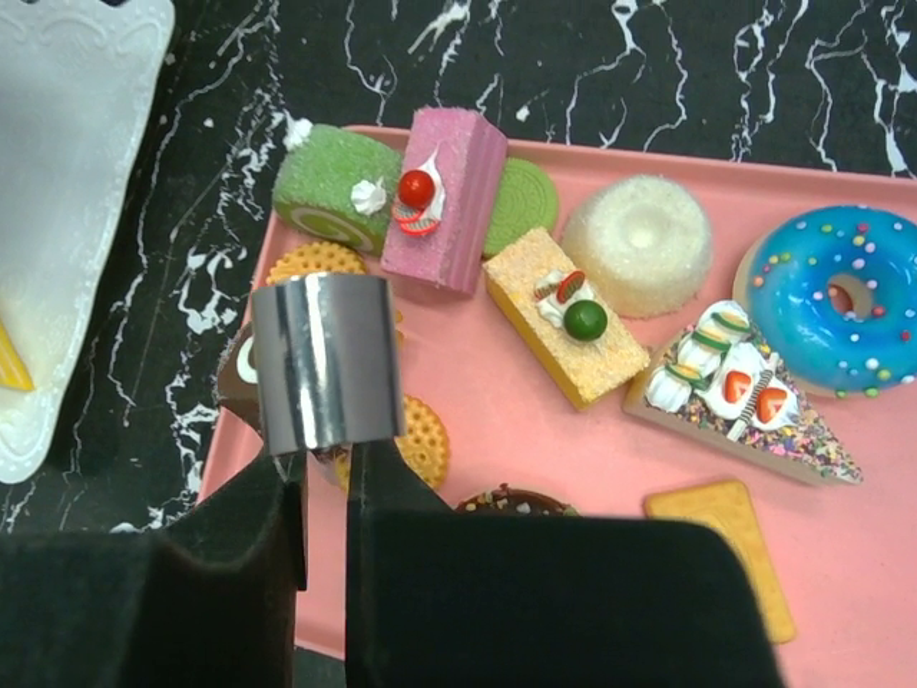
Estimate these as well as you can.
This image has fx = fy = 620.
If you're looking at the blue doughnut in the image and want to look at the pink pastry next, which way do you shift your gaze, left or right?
left
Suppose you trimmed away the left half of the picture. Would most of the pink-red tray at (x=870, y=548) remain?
yes
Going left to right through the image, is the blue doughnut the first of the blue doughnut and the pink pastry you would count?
no
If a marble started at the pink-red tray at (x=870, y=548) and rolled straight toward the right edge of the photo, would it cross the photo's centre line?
no
